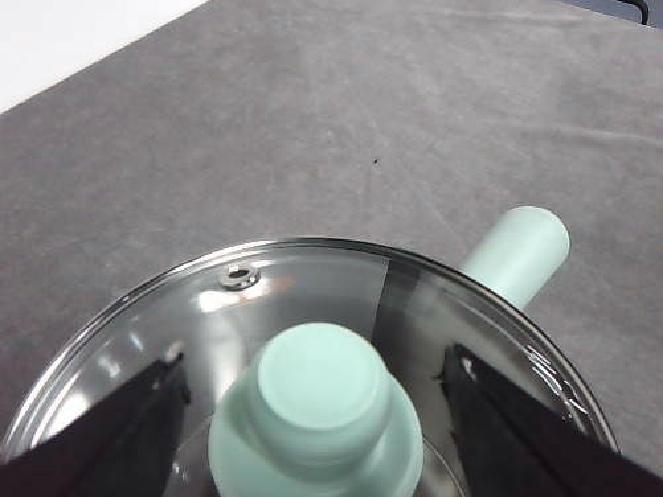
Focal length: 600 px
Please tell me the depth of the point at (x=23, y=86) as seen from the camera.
19.7 inches
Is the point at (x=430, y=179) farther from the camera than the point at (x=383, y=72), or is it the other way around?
the point at (x=383, y=72)
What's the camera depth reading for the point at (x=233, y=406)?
5.6 inches
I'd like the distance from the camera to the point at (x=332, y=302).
8.2 inches
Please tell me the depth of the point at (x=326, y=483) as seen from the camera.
5.1 inches
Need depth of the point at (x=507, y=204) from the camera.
17.6 inches
